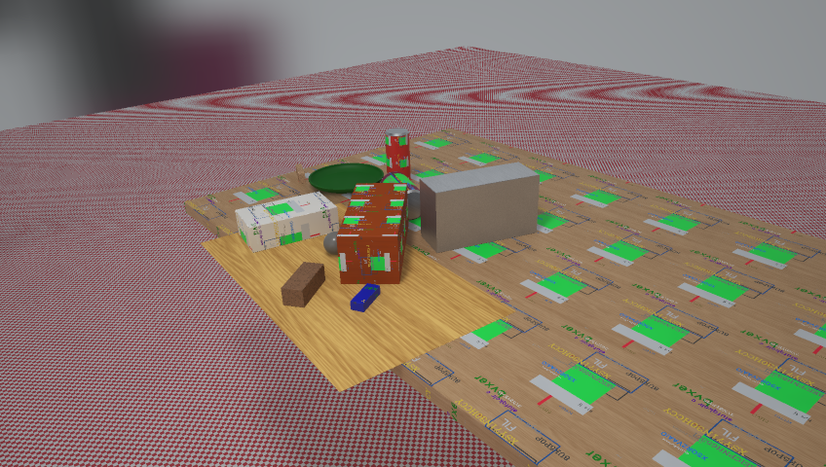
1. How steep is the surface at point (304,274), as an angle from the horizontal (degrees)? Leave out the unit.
0
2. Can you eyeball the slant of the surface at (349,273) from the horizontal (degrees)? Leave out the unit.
90
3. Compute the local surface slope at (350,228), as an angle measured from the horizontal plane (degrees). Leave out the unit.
0
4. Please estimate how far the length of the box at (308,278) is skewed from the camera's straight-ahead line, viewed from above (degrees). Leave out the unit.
16
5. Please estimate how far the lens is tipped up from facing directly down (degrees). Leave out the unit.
64
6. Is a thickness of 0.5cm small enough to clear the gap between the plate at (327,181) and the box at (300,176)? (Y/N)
Y
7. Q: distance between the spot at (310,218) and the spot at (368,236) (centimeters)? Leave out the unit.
22.7
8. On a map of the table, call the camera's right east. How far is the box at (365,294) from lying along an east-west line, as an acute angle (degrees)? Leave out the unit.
67
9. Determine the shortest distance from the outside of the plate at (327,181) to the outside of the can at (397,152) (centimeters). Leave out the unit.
1.5
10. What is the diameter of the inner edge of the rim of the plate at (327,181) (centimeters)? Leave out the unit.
16.6
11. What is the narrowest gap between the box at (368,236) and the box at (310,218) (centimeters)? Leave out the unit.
3.5
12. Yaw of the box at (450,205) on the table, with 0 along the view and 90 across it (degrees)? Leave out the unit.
70
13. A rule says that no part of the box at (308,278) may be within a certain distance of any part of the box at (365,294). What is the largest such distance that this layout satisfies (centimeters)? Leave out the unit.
7.4
